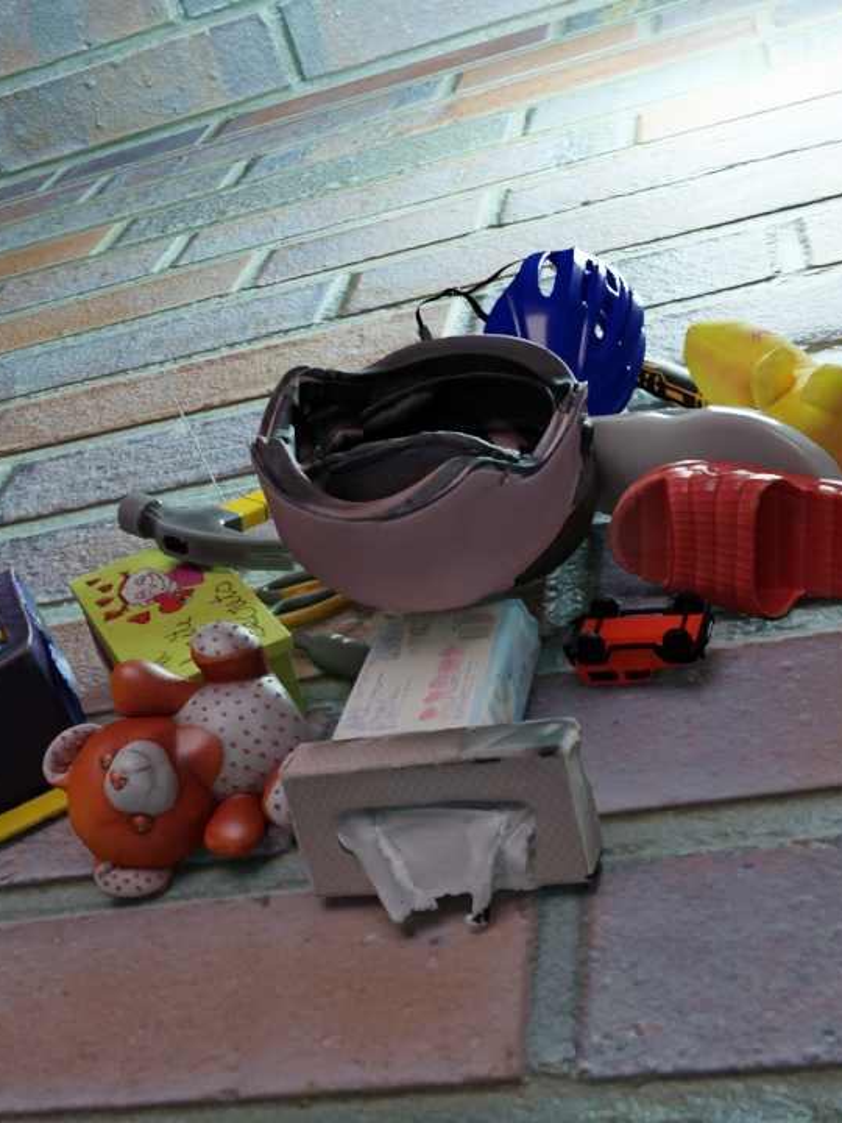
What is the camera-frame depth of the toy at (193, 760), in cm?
96.0
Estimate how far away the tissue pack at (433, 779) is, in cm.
84.1
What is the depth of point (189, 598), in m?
1.076
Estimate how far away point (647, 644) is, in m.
0.940
